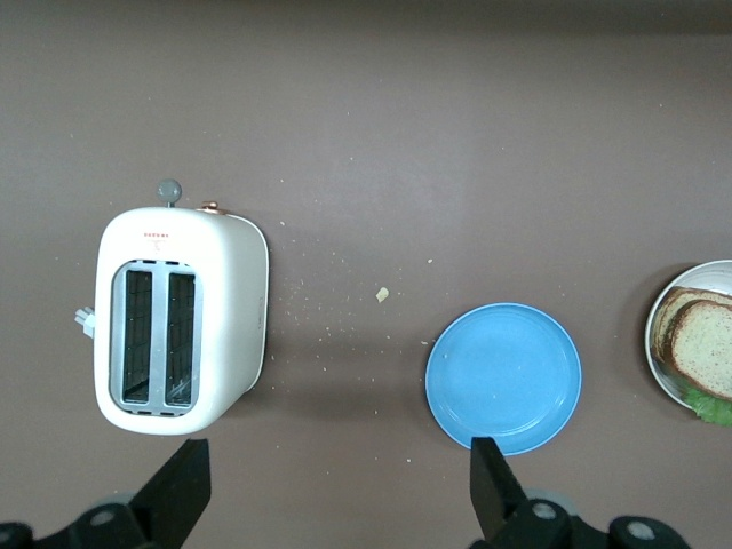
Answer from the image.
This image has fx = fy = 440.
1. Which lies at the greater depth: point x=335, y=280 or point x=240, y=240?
Point x=335, y=280 is the more distant one.
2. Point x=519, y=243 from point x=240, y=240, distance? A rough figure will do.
roughly 34 cm
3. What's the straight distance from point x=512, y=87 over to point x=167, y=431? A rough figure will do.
Somewhere around 56 cm.
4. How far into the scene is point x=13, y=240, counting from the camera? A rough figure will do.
About 57 cm.
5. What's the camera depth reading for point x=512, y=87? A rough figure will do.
56 cm or so.
